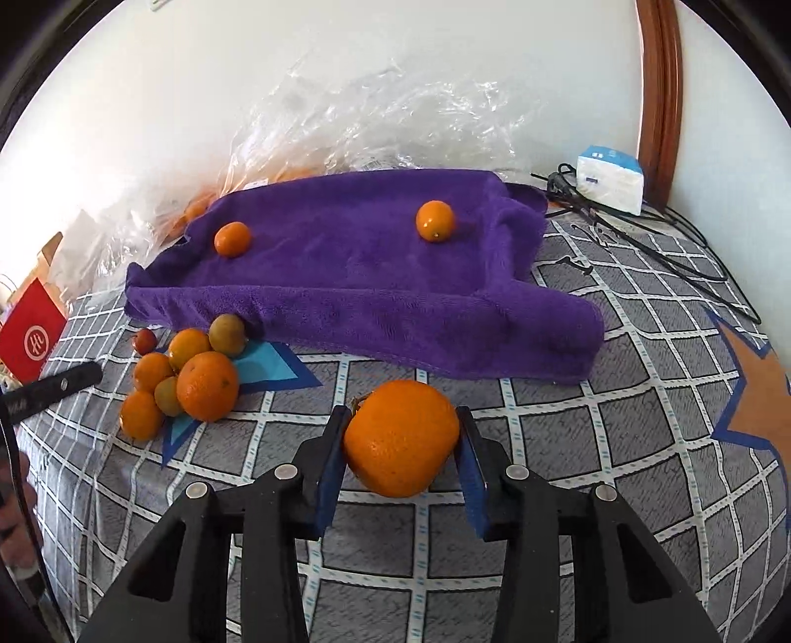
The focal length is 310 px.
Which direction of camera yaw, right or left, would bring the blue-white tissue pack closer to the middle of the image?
Right
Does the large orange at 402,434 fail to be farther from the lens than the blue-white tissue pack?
Yes
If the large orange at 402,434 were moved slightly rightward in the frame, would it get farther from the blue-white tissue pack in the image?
No
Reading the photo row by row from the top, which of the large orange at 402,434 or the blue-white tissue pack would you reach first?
The blue-white tissue pack
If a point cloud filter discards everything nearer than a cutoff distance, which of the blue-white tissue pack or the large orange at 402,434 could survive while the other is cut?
The blue-white tissue pack
